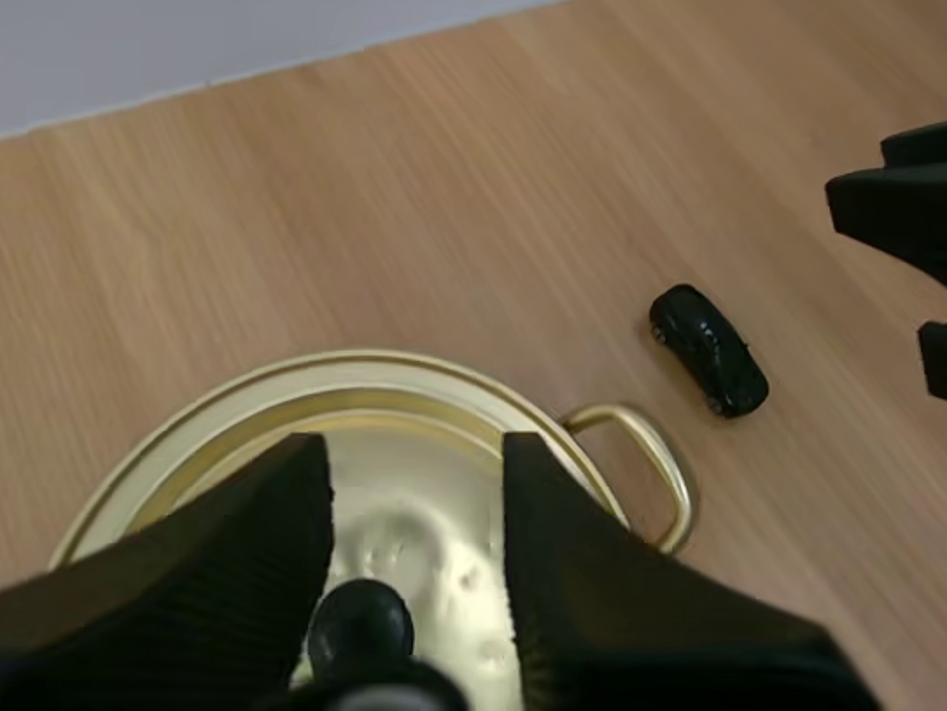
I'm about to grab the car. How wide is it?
3.0 cm
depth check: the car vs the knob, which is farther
the car
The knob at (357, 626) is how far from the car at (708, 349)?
20.7 cm
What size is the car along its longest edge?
6.7 cm
